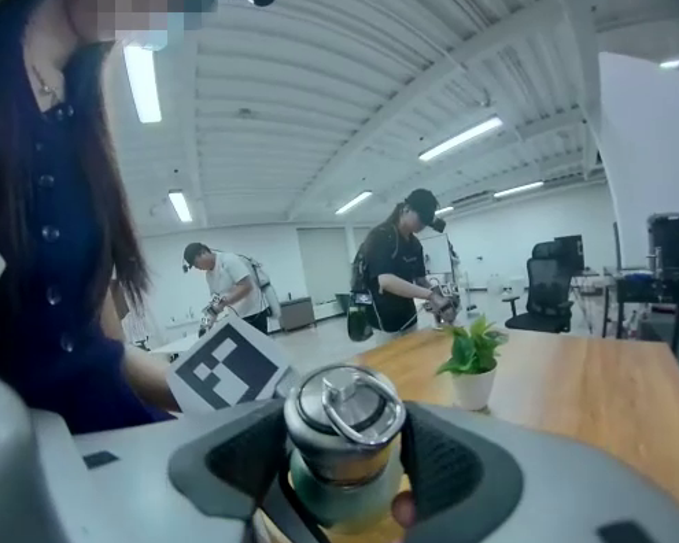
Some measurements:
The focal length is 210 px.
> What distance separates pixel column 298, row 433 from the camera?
2.4 in
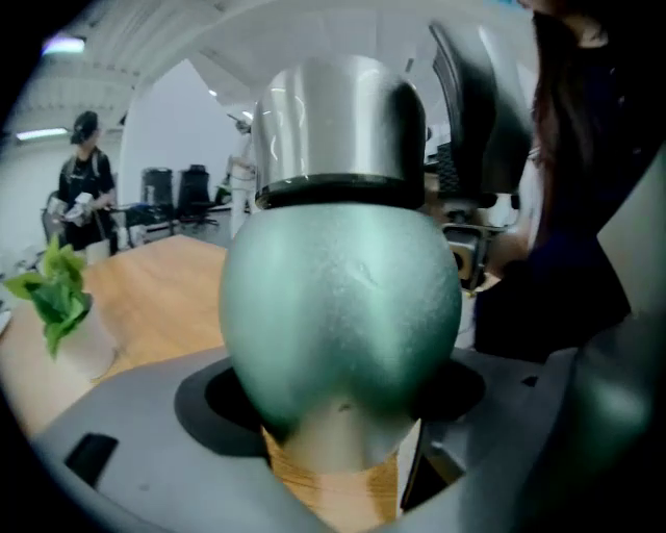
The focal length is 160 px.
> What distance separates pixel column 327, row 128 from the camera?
1.5 in
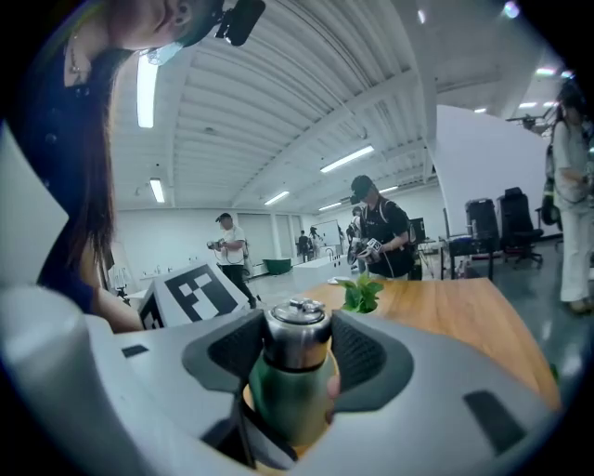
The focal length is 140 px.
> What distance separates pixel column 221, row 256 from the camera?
78.3 in
